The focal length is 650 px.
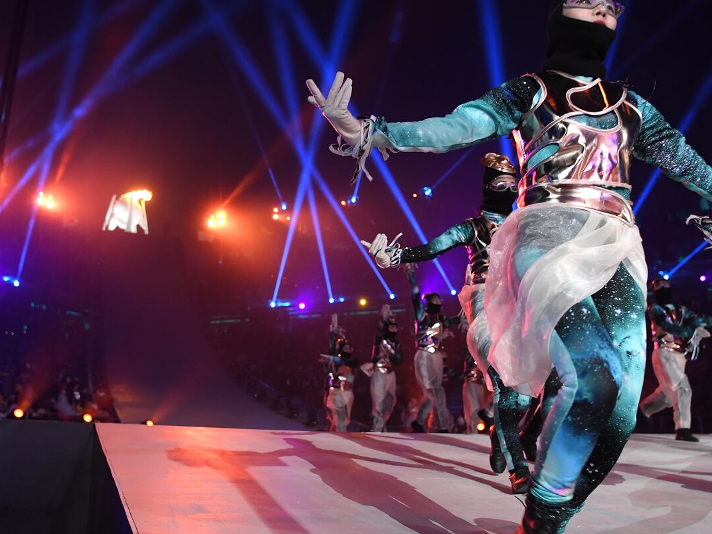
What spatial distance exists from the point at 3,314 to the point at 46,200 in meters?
3.91

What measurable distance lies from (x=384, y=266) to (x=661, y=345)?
16.8 ft

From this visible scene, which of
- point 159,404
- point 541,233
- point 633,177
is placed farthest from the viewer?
point 633,177

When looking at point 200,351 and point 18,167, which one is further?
point 200,351

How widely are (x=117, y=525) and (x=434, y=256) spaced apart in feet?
9.66

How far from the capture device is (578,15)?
9.05 feet

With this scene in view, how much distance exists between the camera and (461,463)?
195 inches

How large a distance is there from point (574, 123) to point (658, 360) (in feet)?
21.7

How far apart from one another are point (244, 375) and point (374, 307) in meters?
5.30

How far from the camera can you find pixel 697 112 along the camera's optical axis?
2001 cm

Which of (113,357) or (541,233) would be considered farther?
(113,357)

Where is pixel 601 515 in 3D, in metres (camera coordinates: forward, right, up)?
(3.12, 1.21, -1.23)

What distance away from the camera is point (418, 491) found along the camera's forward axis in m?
3.64

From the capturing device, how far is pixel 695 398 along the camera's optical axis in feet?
56.2

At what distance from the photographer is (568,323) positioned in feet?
7.11

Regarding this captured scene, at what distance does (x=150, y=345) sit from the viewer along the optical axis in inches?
851

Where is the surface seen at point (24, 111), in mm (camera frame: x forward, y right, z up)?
(15905, -7824, 3682)

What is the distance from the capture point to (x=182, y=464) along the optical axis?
13.5 feet

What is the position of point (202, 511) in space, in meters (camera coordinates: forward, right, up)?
(2.82, -0.66, -1.05)

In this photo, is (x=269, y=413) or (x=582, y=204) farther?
(x=269, y=413)

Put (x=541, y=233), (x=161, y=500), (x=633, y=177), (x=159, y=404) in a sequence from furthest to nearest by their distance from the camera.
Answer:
(x=633, y=177), (x=159, y=404), (x=161, y=500), (x=541, y=233)

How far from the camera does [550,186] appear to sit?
247 cm

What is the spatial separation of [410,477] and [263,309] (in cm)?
2123
